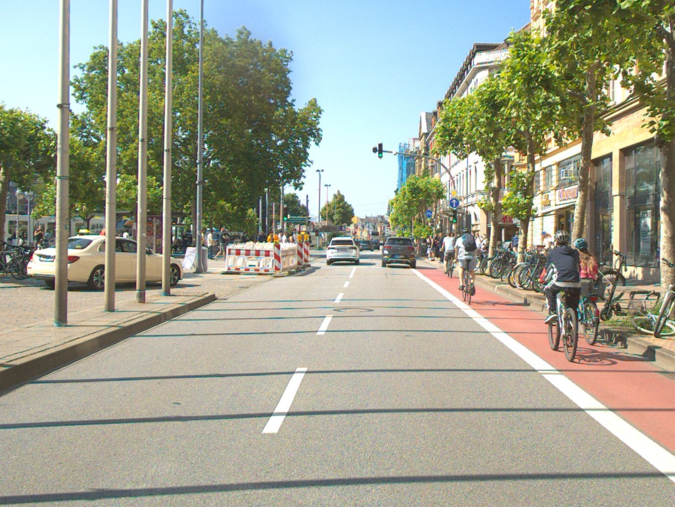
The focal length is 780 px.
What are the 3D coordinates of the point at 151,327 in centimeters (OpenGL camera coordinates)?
(-312, -118, -1342)

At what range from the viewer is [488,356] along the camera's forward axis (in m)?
10.1

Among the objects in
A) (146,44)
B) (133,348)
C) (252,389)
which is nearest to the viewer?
(252,389)

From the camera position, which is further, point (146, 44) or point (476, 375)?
point (146, 44)

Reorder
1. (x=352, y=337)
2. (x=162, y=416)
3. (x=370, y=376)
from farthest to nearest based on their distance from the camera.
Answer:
(x=352, y=337) → (x=370, y=376) → (x=162, y=416)

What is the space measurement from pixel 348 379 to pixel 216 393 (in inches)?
56.1

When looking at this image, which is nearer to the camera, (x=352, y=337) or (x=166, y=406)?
(x=166, y=406)

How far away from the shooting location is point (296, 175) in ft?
202

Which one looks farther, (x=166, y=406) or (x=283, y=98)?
(x=283, y=98)

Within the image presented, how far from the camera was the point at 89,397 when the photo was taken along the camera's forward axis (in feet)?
25.4

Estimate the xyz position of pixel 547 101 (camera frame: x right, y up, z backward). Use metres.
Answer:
(4.79, 3.31, -17.52)

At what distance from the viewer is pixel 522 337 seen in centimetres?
1221

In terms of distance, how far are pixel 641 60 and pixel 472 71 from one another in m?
54.8

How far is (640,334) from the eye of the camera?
1161 centimetres

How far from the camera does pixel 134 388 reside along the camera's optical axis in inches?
321

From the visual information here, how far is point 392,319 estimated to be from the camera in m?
14.1

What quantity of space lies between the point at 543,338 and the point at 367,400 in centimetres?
563

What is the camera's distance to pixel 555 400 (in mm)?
7406

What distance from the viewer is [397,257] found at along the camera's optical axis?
39.3m

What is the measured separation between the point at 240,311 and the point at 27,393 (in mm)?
8130

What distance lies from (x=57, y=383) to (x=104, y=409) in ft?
4.97

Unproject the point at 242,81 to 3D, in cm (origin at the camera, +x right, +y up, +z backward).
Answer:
(-741, 1276, -6119)

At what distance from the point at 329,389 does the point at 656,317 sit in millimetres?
6719
